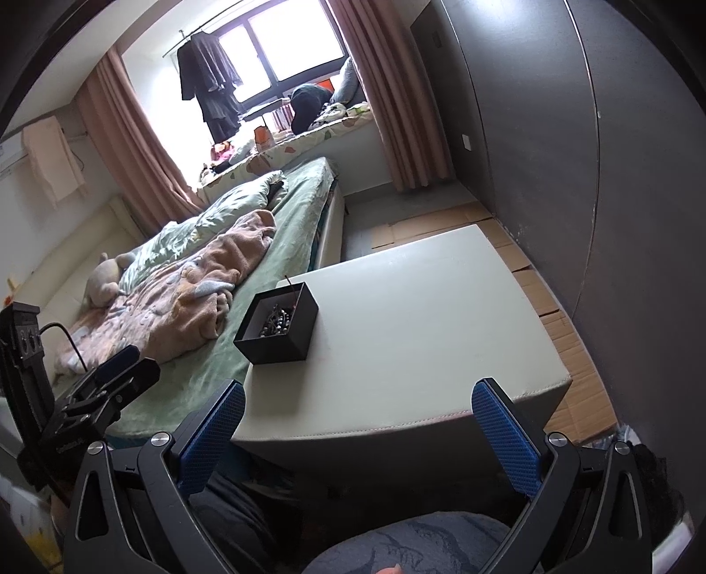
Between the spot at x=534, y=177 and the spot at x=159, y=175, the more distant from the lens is the spot at x=159, y=175.
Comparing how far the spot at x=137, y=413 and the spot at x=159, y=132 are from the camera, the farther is the spot at x=159, y=132.
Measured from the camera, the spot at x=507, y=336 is 1.0ft away.
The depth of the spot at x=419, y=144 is 4.9ft.
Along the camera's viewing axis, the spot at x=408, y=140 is 4.9ft out.
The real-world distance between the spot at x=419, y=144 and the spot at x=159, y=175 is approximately 6.5ft.
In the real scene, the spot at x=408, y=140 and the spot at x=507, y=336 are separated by 5.3ft, point to point.
